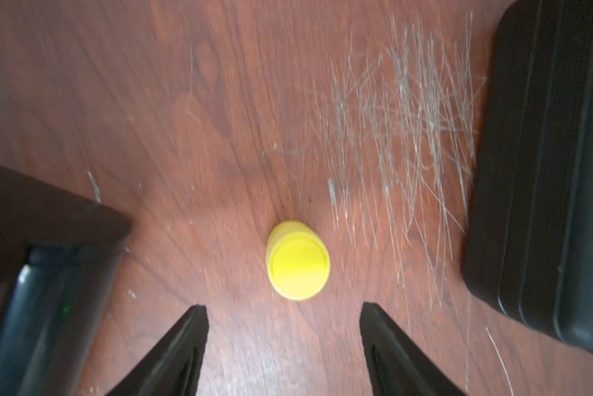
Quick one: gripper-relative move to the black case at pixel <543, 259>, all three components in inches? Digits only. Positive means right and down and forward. (+4.9, -0.4, +1.0)
